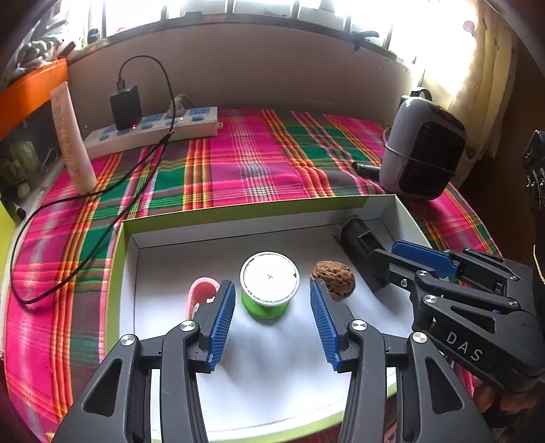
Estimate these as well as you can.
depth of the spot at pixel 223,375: 105 mm.
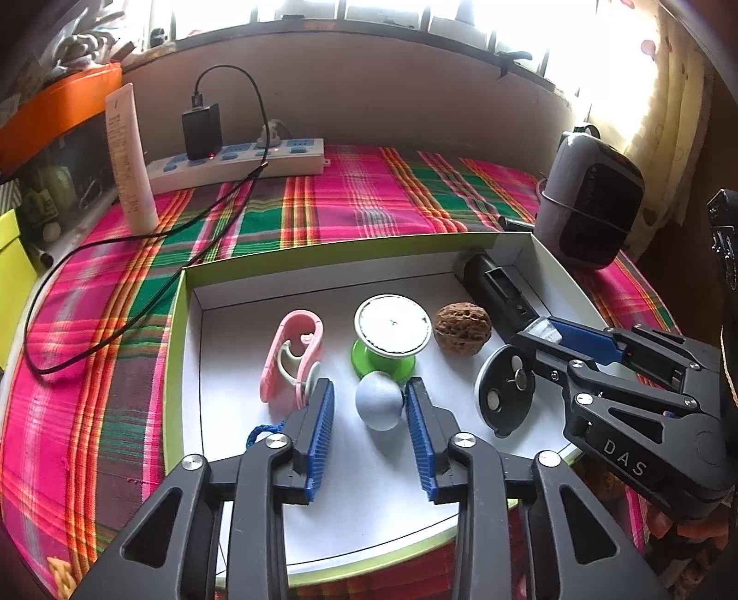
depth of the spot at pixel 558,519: 42 mm.
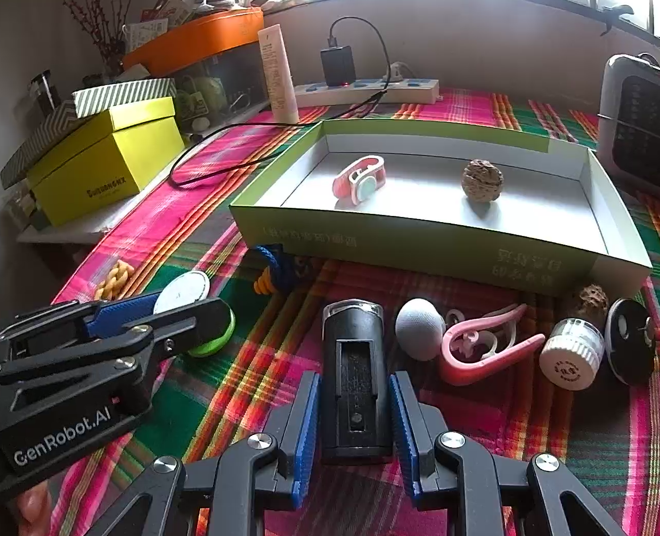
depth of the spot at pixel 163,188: 344 mm.
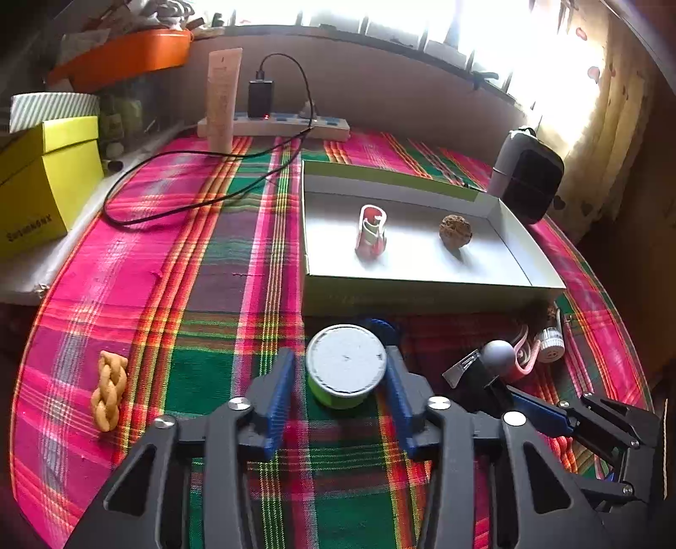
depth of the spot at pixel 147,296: 140 mm.
